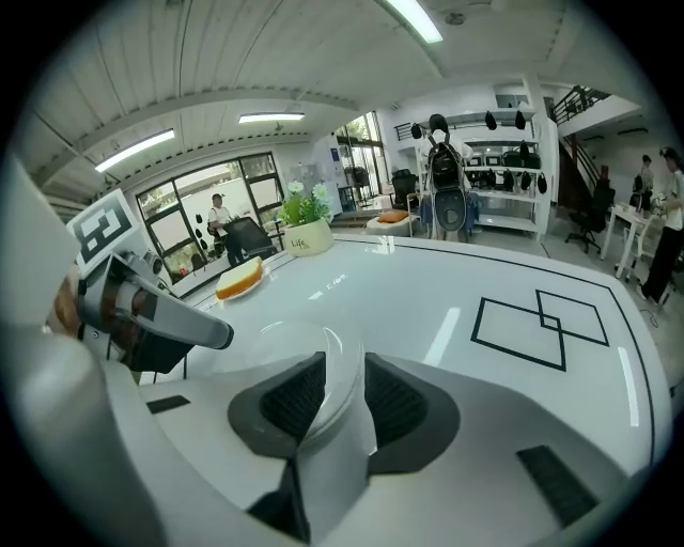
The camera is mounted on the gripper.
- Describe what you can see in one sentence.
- My gripper is holding a smooth white object over a glossy white table with some food and a potted plant on it, in a bright room with shelves, windows and several people in the background.
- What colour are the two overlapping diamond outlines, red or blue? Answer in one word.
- Black
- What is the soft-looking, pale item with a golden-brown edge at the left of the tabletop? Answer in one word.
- Bread
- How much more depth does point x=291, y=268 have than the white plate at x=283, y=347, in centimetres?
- 22.0 centimeters
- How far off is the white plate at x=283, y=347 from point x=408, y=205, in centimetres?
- 250.8 centimeters
